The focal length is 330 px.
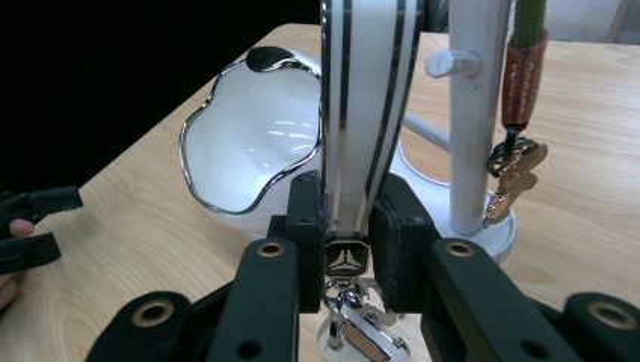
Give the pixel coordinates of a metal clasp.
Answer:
(347, 335)

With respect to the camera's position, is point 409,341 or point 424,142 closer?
point 409,341

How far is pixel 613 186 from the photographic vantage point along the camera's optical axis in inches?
8.41

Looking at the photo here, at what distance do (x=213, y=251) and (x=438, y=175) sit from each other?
0.645 ft

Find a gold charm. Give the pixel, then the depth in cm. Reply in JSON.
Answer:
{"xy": [518, 171], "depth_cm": 16.5}

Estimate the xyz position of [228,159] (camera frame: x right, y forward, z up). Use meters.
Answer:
(-0.078, 0.282, 0.018)

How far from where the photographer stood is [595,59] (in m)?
0.29

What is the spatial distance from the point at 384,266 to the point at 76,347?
297 mm

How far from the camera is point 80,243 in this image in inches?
13.50

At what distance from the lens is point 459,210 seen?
19.4 centimetres

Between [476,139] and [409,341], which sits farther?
[409,341]

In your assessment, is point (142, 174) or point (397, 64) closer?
point (397, 64)

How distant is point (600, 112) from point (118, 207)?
46.3 centimetres

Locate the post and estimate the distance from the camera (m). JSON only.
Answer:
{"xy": [473, 113], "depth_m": 0.141}

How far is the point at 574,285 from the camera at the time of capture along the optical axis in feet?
0.61

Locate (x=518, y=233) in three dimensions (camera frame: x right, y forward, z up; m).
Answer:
(0.130, 0.213, -0.034)

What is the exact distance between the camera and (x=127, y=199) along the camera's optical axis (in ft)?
1.21

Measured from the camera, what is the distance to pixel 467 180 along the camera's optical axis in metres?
0.17

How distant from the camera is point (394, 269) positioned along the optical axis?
0.08 metres

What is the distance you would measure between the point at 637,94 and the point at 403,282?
300 mm
